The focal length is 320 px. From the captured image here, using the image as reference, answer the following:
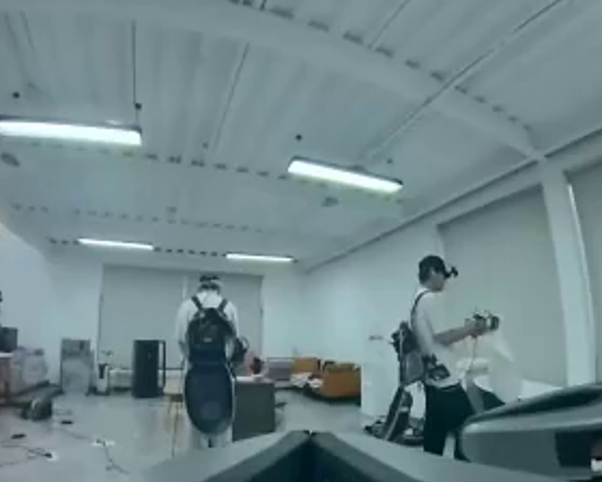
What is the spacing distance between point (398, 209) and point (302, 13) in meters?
3.068

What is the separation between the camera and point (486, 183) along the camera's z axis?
11.434 feet

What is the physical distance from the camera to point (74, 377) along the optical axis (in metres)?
4.697

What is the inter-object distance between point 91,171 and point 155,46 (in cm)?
199.3

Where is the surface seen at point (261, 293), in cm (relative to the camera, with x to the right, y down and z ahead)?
(-66.9, 87.8, 534.5)

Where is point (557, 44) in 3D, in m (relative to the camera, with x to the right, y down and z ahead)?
(1.751, -1.404, 1.726)

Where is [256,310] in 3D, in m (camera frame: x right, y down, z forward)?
(-0.739, 1.159, 5.281)

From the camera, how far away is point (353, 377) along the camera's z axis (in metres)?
4.797

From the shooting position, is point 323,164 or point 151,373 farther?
point 151,373

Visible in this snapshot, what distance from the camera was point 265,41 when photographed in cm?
174.2

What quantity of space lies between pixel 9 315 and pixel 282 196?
207.75 inches

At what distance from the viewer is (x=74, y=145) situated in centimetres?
276.5

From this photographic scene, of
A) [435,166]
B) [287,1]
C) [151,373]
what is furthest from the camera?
[151,373]

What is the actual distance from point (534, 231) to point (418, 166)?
4.806 ft

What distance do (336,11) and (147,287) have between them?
483.2 cm

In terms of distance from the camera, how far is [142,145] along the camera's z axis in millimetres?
2999

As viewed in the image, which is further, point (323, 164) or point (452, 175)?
point (452, 175)

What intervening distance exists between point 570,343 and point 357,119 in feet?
9.534

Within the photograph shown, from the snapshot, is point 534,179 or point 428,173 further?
point 428,173

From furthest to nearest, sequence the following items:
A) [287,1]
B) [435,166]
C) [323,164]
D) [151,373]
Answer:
[151,373], [435,166], [323,164], [287,1]

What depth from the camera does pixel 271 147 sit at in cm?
319.6

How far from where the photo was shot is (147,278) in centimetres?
509.8

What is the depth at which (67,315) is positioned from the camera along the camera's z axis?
16.132 feet
